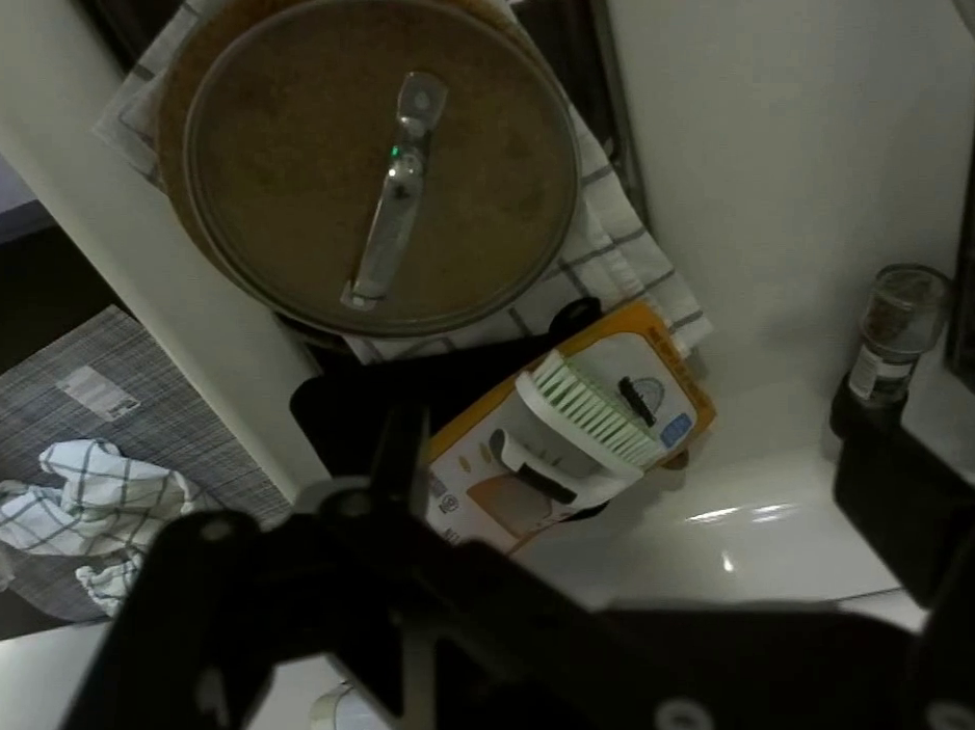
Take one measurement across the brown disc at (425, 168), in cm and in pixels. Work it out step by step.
Real size ≈ 17.0 cm
Endpoints: (162, 168), (576, 168)
Apparent size = 576 - 162 = 414 px
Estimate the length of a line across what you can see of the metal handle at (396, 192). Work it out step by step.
Real size ≈ 9.8 cm
Endpoints: (363, 310), (430, 75)
Apparent size = √((430 - 363)² + (310 - 75)²) = 244 px
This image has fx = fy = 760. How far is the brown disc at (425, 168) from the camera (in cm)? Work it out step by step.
Depth = focal length × real size / apparent size = 760 × 17.0 / 414 = 31.2 cm
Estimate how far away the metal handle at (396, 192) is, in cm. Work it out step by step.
Depth = focal length × real size / apparent size = 760 × 9.8 / 244 = 30.5 cm
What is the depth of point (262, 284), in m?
0.343
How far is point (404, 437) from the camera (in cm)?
14.7
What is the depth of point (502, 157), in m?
0.314
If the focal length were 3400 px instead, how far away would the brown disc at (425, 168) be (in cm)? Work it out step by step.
Depth = focal length × real size / apparent size = 3400 × 17.0 / 414 = 139.6 cm
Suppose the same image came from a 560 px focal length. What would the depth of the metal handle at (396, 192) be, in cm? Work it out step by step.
Depth = focal length × real size / apparent size = 560 × 9.8 / 244 = 22.5 cm
